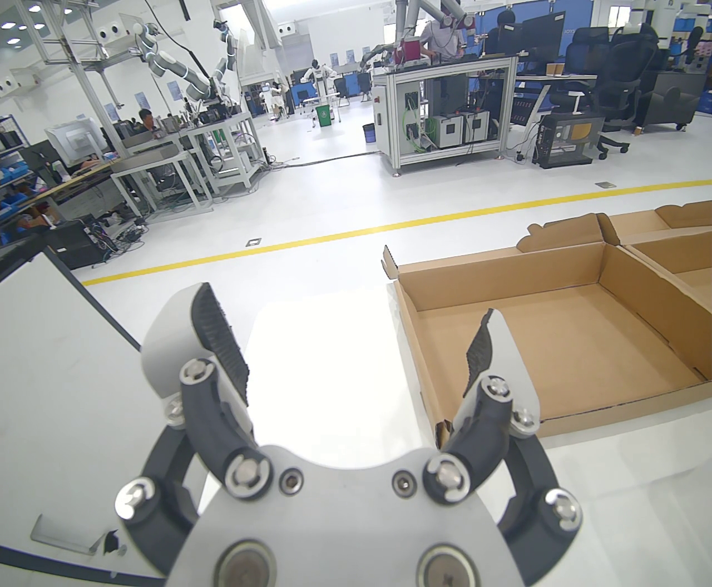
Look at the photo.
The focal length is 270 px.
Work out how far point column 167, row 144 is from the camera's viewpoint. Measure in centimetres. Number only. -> 312.8
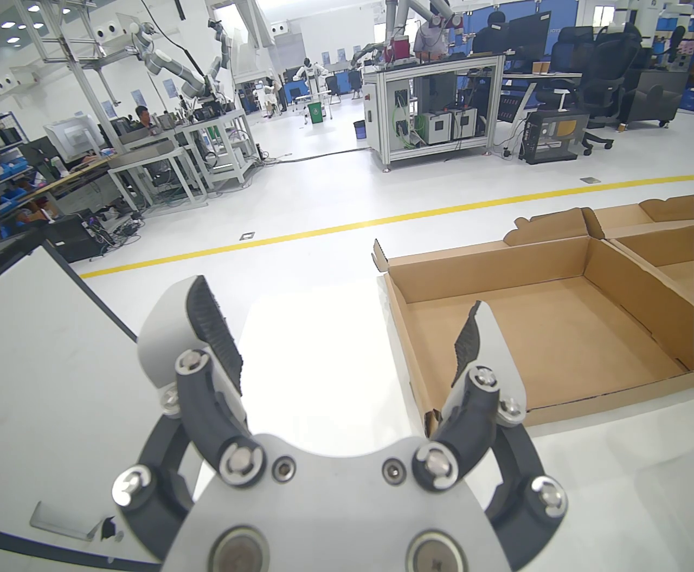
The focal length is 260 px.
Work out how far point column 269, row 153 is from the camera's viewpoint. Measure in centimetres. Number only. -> 434.7
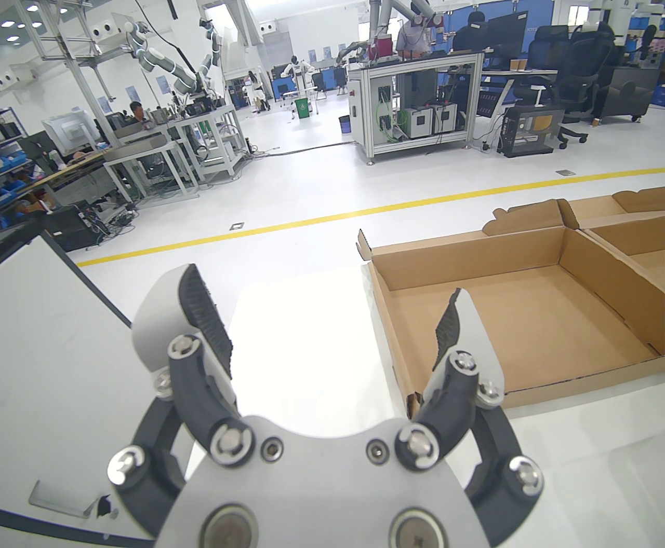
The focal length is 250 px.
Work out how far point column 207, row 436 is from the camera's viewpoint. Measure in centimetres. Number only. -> 6.2
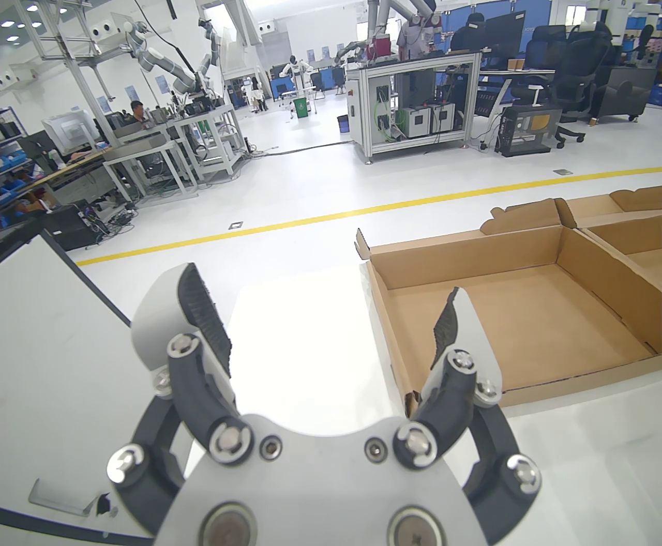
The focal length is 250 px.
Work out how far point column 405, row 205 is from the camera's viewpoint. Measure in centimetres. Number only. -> 202.2
